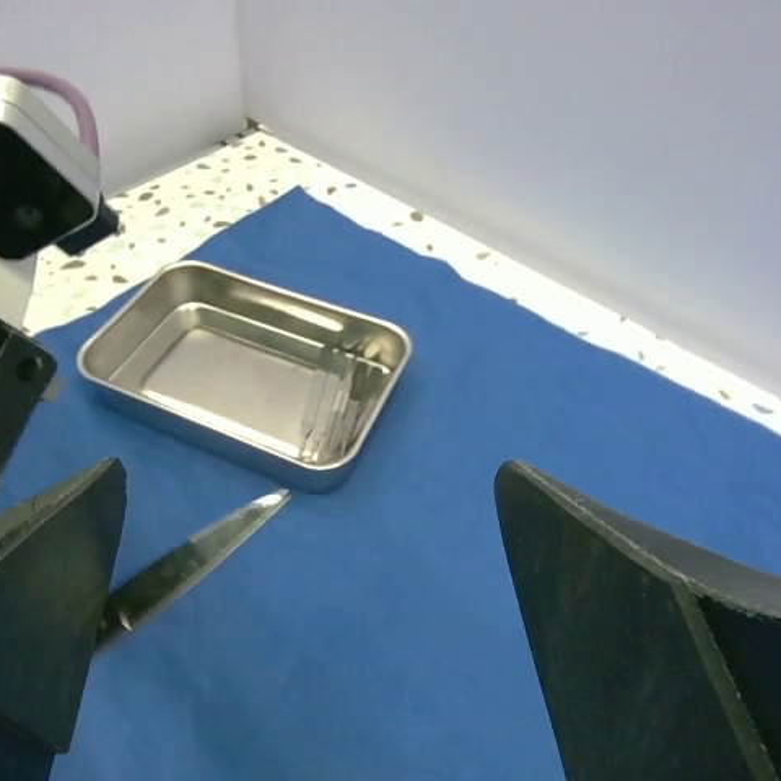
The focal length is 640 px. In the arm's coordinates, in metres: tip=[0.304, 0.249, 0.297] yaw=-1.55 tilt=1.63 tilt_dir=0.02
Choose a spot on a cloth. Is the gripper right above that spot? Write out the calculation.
Cloth: at (353, 650)
Where the gripper would land: (322, 776)
Gap right in the picture: about 0.019 m
Gap up in the picture: about 0.070 m
Picture right, in the arm's axes = (cos(yaw), sin(yaw)) = (cos(-1.55), sin(-1.55)) = (0.021, -1.000)
Picture up, in the arm's axes = (-sin(yaw), cos(yaw)) = (1.000, 0.021)
Move = gap right * picture right + gap up * picture up = 0.019 * (0.021, -1.000) + 0.070 * (1.000, 0.021) = (0.070, -0.018) m
Goal = tip + move = (0.304, 0.249) + (0.070, -0.018) = (0.374, 0.231) m
Distance to move = sqrt(0.070^2 + (-0.018)^2) = 0.072 m
Lined up (within 0.02 m)? 0.072 >= 0.02, so no
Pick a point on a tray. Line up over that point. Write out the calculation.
Tray: at (274, 378)
Where the gripper would land: (322, 776)
Gap right in the picture: about -0.040 m
Gap up in the picture: about 0.299 m
Picture right, in the arm's axes = (cos(yaw), sin(yaw)) = (cos(-1.55), sin(-1.55)) = (0.021, -1.000)
Picture up, in the arm's axes = (-sin(yaw), cos(yaw)) = (1.000, 0.021)
Move = gap right * picture right + gap up * picture up = -0.040 * (0.021, -1.000) + 0.299 * (1.000, 0.021) = (0.298, 0.046) m
Goal = tip + move = (0.304, 0.249) + (0.298, 0.046) = (0.602, 0.295) m
Distance to move = sqrt(0.298^2 + 0.046^2) = 0.302 m
Lined up before moving (within 0.02 m)? 0.302 >= 0.02, so no
